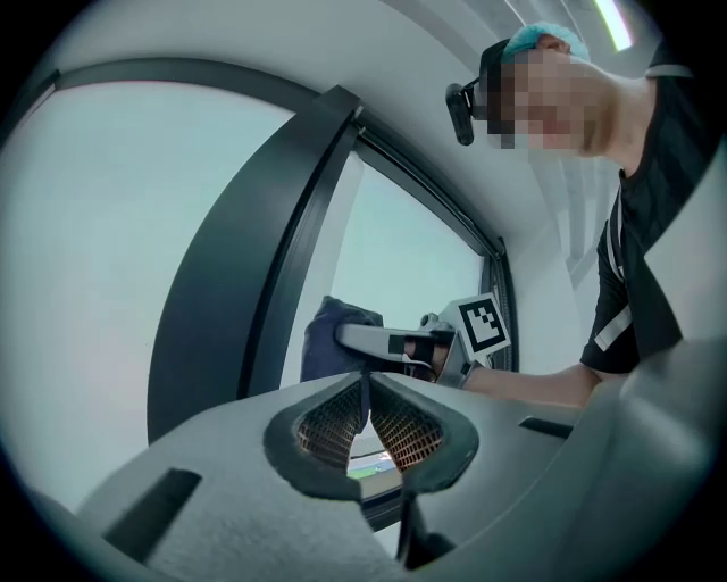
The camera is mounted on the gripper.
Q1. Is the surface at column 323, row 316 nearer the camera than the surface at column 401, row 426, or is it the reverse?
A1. The surface at column 401, row 426

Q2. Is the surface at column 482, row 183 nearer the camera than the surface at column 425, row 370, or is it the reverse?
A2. The surface at column 425, row 370

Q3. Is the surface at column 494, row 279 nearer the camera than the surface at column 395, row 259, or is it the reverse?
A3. The surface at column 395, row 259

